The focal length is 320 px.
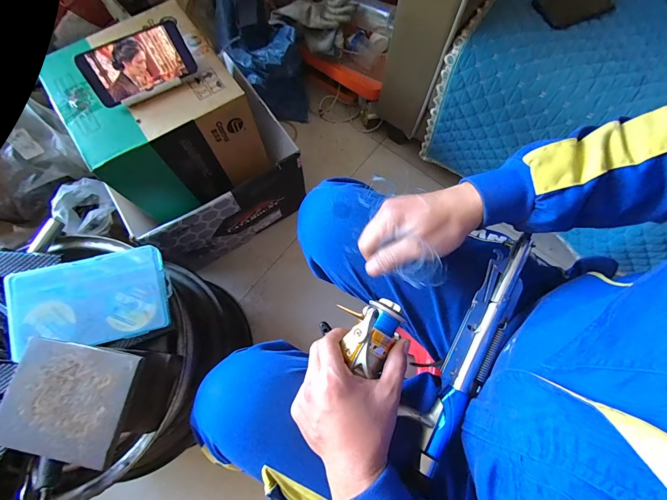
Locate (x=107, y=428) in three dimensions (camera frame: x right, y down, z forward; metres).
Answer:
(-0.219, 0.173, 0.312)

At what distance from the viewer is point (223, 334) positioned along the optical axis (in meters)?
0.682

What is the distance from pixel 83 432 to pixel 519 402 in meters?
0.390

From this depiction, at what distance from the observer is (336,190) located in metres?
0.419

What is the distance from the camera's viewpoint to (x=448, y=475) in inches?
12.62

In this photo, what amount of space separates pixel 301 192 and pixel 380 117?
13.40 inches

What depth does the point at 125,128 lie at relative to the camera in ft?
1.672

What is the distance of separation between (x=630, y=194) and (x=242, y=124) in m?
0.562

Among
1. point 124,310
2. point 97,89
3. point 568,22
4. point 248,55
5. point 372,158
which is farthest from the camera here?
point 372,158

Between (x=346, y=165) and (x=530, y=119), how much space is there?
501mm

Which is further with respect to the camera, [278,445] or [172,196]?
[172,196]

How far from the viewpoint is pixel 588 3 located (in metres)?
0.625

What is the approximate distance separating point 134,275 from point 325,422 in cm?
33.8

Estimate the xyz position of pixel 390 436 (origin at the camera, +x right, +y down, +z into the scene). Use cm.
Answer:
(4.8, 16.0, 27.5)

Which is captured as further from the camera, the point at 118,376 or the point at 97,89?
the point at 97,89

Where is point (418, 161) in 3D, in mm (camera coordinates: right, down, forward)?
(255, -267, 970)

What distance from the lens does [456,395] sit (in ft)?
1.044

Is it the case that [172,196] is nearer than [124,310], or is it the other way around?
[124,310]

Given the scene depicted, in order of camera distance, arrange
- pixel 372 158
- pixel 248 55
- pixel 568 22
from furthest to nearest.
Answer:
pixel 372 158 → pixel 248 55 → pixel 568 22

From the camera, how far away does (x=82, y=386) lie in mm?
324

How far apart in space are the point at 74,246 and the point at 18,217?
1.199ft

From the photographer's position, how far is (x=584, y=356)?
21.6 cm

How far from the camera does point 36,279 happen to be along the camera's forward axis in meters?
0.425
